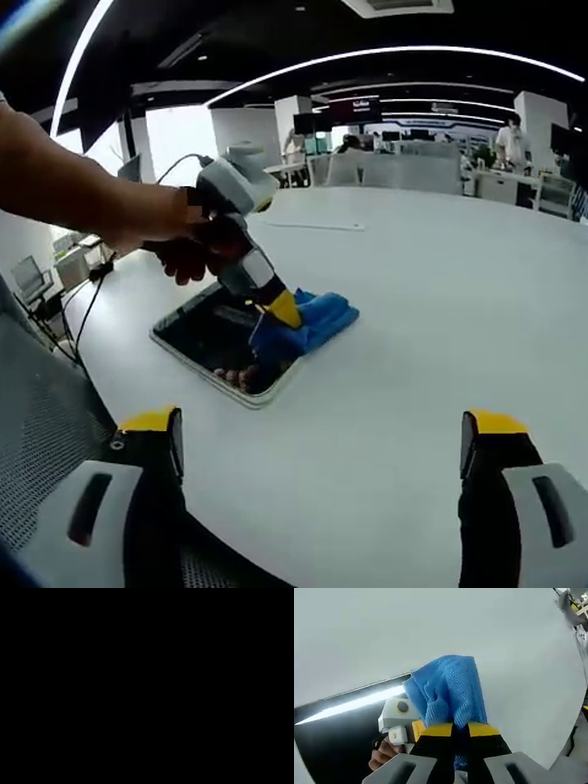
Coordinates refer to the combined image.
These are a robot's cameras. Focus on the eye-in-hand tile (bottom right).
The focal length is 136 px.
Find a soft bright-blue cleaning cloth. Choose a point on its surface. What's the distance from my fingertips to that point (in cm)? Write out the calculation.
Where the fingertips would meet: at (454, 718), depth ~ 12.4 cm
Soft bright-blue cleaning cloth: at (451, 688), depth ~ 11.6 cm
Ahead = object depth - fingertip depth = 11.6 - 12.4 = -0.8 cm
Right of the fingertips ~ -0.2 cm
Down from the fingertips ~ -3.2 cm
Straight-line distance = sqrt(ahead**2 + right**2 + down**2) = sqrt((-0.8)**2 + (-0.2)**2 + (-3.2)**2) = 3.3 cm
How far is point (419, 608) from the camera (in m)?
0.16
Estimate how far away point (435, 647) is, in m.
0.16
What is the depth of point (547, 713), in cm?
20.4
